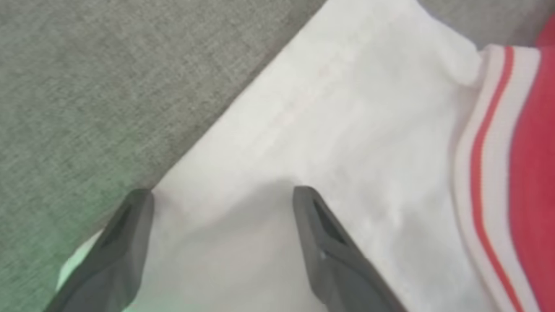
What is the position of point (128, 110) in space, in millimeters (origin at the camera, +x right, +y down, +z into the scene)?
(-52, -16, 117)

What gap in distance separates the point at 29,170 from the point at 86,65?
0.134ft

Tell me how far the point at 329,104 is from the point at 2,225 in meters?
0.115

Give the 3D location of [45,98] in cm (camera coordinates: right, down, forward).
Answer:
(-7.9, -2.0, 11.1)

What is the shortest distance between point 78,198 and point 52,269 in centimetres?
2.5

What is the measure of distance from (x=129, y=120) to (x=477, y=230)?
0.118m

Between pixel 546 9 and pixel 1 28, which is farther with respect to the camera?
pixel 546 9

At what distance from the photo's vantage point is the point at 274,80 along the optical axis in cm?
12.1

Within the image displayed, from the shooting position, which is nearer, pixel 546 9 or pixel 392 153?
pixel 392 153

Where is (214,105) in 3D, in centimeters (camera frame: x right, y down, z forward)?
(-2.2, -1.8, 12.4)

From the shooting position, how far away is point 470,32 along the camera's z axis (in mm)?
149

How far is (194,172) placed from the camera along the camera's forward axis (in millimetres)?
114

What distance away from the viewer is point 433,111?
122mm

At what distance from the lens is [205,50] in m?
0.124

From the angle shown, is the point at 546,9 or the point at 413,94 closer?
the point at 413,94

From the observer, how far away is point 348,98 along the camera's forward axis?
11.4 cm

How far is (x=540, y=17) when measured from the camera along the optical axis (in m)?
0.157

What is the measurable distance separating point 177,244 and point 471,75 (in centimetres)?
10.8

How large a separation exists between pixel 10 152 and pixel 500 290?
164mm

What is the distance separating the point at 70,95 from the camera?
0.371 feet

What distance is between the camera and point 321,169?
0.367ft
